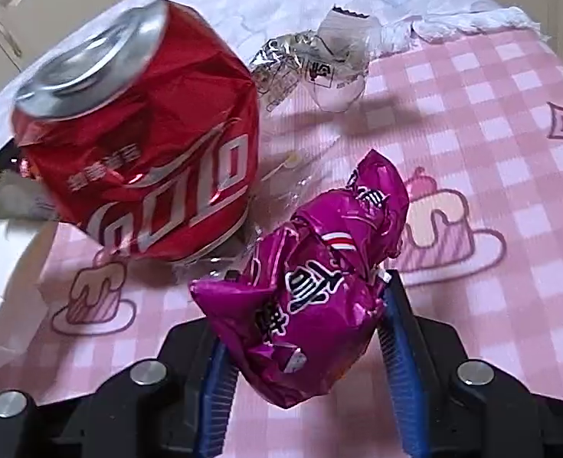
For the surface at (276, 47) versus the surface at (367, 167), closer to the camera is the surface at (367, 167).
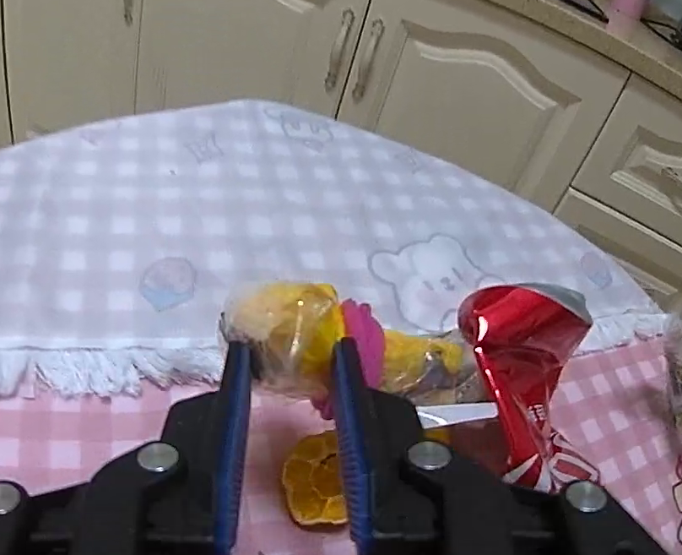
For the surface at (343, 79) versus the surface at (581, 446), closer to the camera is the surface at (581, 446).
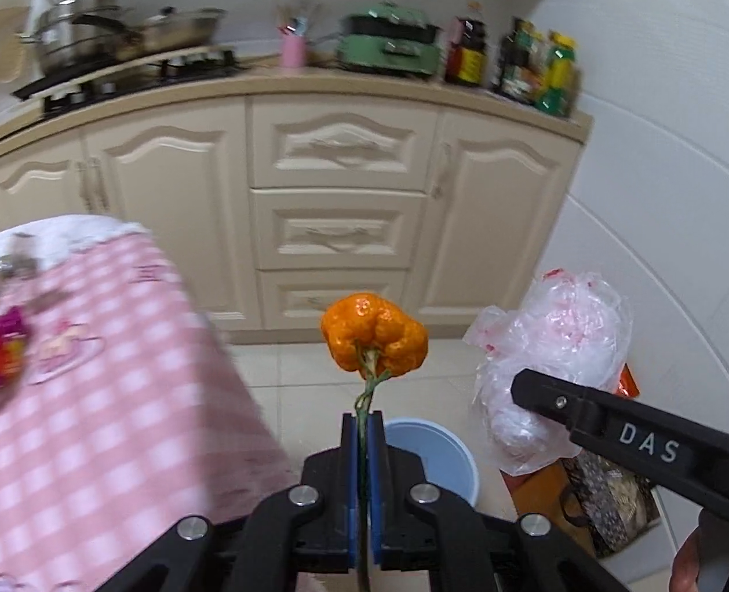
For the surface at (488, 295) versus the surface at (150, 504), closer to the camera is the surface at (150, 504).
